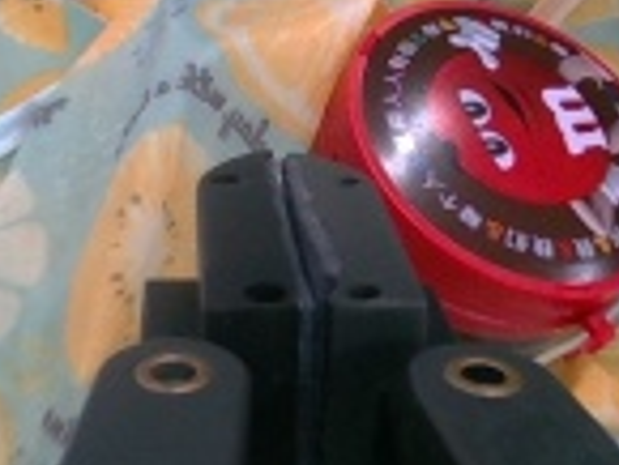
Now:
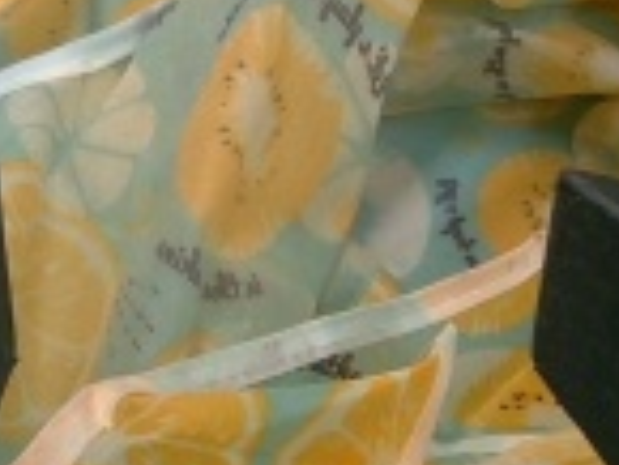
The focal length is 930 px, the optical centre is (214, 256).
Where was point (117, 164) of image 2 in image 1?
[2, 298]
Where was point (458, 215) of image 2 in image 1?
hidden
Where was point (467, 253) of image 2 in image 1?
hidden
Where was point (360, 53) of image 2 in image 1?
hidden
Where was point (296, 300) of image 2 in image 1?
hidden
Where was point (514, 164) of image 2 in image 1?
hidden
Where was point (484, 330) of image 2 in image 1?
out of view
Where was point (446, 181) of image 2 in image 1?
hidden
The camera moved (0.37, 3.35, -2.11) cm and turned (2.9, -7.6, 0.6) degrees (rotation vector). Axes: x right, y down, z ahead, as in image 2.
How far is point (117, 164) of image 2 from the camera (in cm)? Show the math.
Same point in image 1: (2, 298)
Lens distortion: small
Without the rotation = (2, 298) rotated by (-2.9, 7.6, -0.6) degrees = (129, 346)
Shift in y = 346 − 164 = 182 px
Pixels from centre = 346 − 256 = 90 px
Depth = (focal length × move down − pixels from centre × move ahead) ÷ shift = (930 × 3.35 − 90 × (-2.11)) ÷ 182 = (3115.5 − (-189.9)) ÷ 182 = 3305.4 ÷ 182 = 18.2 cm
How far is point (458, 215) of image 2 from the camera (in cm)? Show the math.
Same point in image 1: hidden, so can't triangulate
Estimated depth ≈ 23.5 cm
